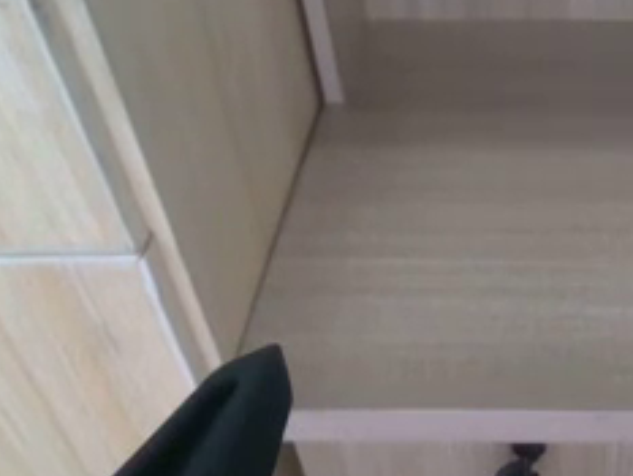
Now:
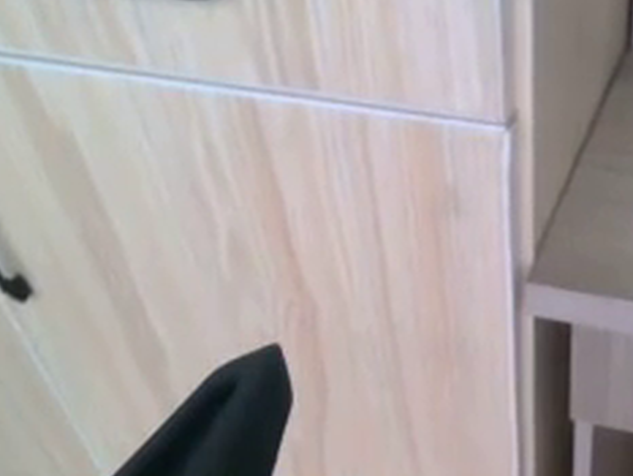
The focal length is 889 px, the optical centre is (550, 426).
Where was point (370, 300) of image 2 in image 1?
[55, 454]
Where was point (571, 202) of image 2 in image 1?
[269, 300]
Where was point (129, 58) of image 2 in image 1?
out of view
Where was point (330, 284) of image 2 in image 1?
[0, 446]
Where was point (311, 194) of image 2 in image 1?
out of view
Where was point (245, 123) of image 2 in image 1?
out of view
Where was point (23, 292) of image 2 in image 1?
out of view
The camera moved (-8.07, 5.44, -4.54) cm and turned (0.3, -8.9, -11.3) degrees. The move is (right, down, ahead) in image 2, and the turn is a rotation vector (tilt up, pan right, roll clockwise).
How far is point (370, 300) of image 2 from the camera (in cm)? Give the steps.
Match in image 1: (55, 454)
Lens distortion: small
Corrected for the turn = (55, 454) rotated by (-0.3, 8.9, 11.3) degrees = (225, 379)
Disparity in x = 225 - 370 = -145 px
Pixels from centre = 225 - 550 = -325 px
Depth = (focal length · move right - pixels from centre · move ahead) / disparity = (889 · (-8.07) - (-325) · (-4.54)) / (-145) = (-7174.23 - 1475.5) / (-145) = -8649.73 / (-145) = 59.7 cm
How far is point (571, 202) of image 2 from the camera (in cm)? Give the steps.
Match in image 1: (269, 300)
Lens distortion: small
Corrected for the turn = (269, 300) rotated by (-0.3, 8.9, 11.3) degrees = (442, 271)
Disparity in x = 442 - 571 = -129 px
Pixels from centre = 442 - 550 = -108 px
Depth = (focal length · move right - pixels from centre · move ahead) / disparity = (889 · (-8.07) - (-108) · (-4.54)) / (-129) = (-7174.23 - 490.32) / (-129) = -7664.55 / (-129) = 59.4 cm
